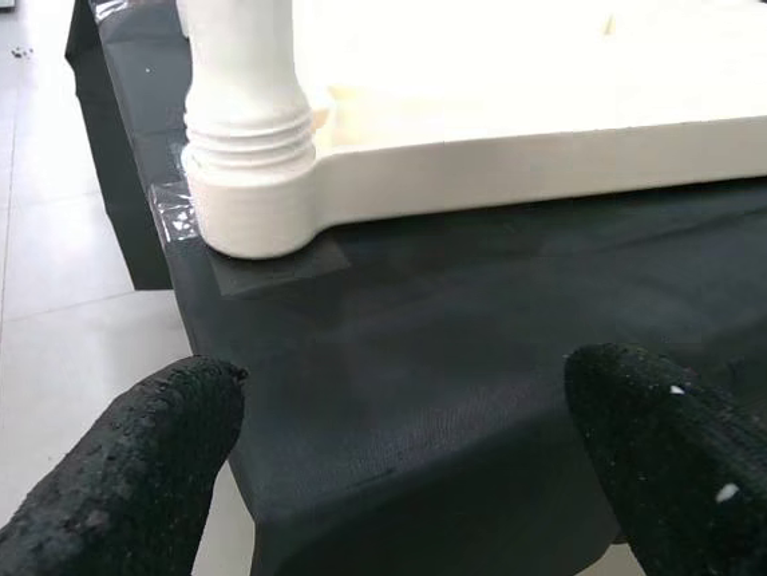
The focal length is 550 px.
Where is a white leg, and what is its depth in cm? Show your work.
Pixel: (249, 150)
Opposite edges: (187, 129), (310, 127)
Span in the image = sqrt((310 - 187)^2 + (129 - 127)^2) = 123 px
Actual span ≈ 4.3 cm
Depth = focal length * actual span / span in the image = 550 * 4.3 / 123 = 19.2 cm
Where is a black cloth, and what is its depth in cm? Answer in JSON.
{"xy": [690, 468], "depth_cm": 6.7}
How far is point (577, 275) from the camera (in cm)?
21.1
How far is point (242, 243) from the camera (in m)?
0.206
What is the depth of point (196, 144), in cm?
19.4
